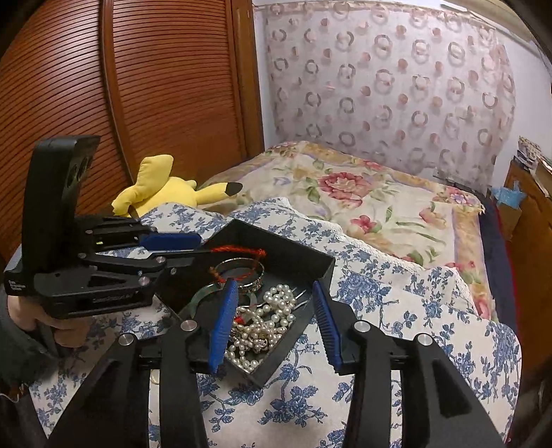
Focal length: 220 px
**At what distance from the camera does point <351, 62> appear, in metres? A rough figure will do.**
1.36 metres

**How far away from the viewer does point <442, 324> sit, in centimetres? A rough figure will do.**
17 centimetres

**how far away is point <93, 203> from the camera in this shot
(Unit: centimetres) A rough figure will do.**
63 centimetres

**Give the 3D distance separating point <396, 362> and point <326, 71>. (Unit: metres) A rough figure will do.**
2.06 metres

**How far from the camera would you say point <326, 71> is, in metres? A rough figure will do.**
1.52 metres

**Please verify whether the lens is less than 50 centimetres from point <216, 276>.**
Yep

